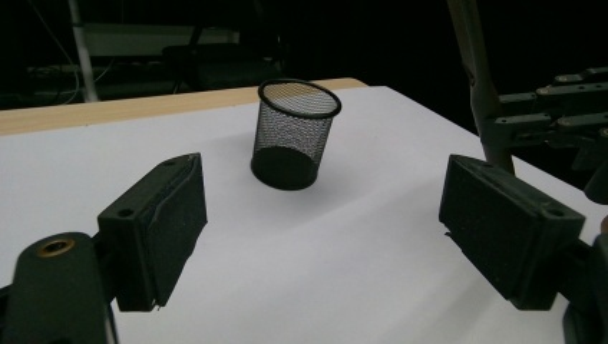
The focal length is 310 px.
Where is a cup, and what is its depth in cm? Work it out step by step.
Position in the image: (281, 164)
Opposite edges: (290, 189), (301, 80)
Apparent span = sqrt((301 - 290)^2 + (189 - 80)^2) = 110 px
True span ≈ 12.7 cm
Distance = focal length * true span / apparent span = 310 * 12.7 / 110 = 35.8 cm
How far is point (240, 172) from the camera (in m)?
0.364
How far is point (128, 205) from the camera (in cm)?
7.1
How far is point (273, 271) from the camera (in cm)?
26.7
